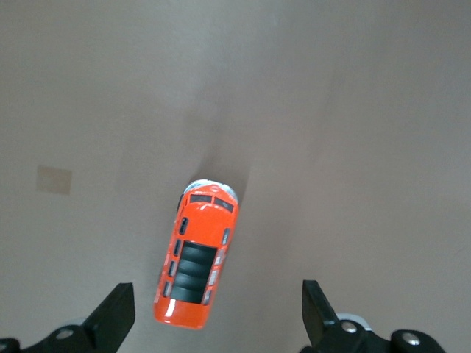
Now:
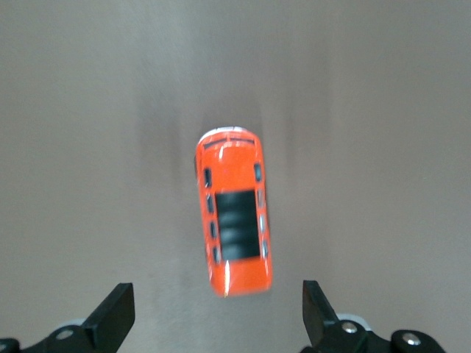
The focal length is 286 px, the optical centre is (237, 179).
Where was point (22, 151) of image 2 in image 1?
[50, 311]
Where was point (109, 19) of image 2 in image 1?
[150, 237]
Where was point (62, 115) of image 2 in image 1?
[90, 293]
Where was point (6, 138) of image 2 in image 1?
[41, 299]
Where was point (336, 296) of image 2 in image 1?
out of view
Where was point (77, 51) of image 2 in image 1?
[118, 253]
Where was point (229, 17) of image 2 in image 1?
[242, 258]
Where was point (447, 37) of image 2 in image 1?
[399, 310]
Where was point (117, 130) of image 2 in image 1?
hidden
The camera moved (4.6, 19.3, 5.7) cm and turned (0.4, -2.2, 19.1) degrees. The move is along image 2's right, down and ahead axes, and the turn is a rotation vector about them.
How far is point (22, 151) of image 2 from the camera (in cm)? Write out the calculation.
Same point in image 1: (50, 311)
Lens distortion: small
Without the rotation = (50, 311) rotated by (-0.4, 2.2, -19.1) degrees = (117, 362)
Shift in y = 362 - 151 = 211 px
Pixels from centre = 362 - 179 = 183 px
Depth = (focal length * move down - pixels from centre * move ahead) / shift = (286 * 19.3 - 183 * 5.7) / 211 = (5519.8 - 1043.1) / 211 = 4476.7 / 211 = 21.2 cm
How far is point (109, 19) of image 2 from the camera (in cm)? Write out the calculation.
Same point in image 1: (150, 237)
Lens distortion: small
Without the rotation = (150, 237) rotated by (-0.4, 2.2, -19.1) degrees = (185, 262)
Shift in y = 262 - 19 = 243 px
Pixels from centre = 262 - 179 = 83 px
Depth = (focal length * move down - pixels from centre * move ahead) / shift = (286 * 19.3 - 83 * 5.7) / 243 = (5519.8 - 473.1) / 243 = 5046.7 / 243 = 20.8 cm
